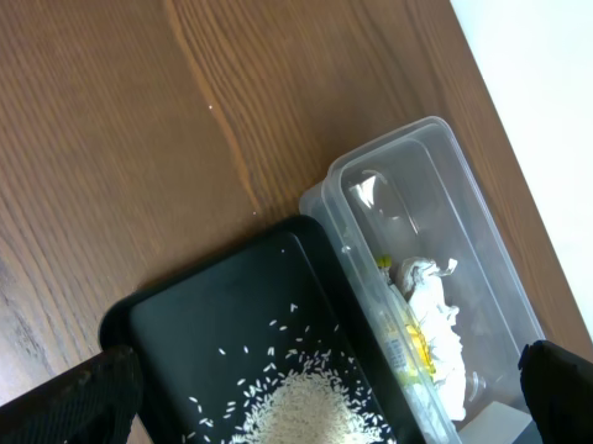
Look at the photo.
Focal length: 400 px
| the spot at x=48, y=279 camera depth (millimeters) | 309 |
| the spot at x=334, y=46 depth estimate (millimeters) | 425 |
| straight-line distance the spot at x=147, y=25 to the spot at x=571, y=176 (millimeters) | 483 |
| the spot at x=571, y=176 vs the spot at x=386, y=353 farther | spot at x=571, y=176 |
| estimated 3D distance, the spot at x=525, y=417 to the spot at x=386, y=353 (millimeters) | 162 |
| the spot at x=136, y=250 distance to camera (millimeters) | 332 |
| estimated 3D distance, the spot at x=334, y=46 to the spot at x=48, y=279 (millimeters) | 340 |
